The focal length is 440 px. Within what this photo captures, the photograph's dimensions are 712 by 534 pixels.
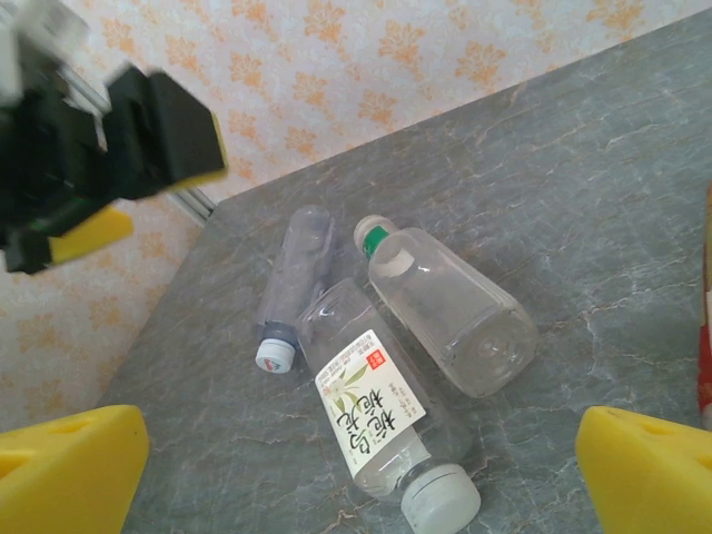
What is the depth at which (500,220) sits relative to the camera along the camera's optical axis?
1.234 feet

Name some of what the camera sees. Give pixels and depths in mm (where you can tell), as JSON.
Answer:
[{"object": "white cap", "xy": [275, 356], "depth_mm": 371}, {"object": "green neck band", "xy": [376, 239]}]

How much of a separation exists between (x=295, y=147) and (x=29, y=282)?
427 mm

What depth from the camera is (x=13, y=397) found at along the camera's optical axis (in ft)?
1.89

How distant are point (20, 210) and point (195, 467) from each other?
291mm

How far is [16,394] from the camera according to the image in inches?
22.78

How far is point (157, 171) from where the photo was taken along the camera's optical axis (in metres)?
0.20

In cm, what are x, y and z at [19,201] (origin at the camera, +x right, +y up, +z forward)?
(-15.2, 2.7, 19.2)

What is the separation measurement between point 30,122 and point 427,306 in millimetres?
227

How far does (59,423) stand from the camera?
0.267 ft

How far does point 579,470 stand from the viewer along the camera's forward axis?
0.23 metres

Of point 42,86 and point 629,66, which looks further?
point 629,66

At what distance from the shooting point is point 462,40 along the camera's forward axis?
48.4cm

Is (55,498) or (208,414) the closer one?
(55,498)

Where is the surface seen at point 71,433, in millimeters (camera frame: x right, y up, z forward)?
(-51, -30, 76)

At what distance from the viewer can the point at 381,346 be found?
0.29m

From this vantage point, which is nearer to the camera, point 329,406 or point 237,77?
point 329,406

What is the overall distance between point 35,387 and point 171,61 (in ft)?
1.62
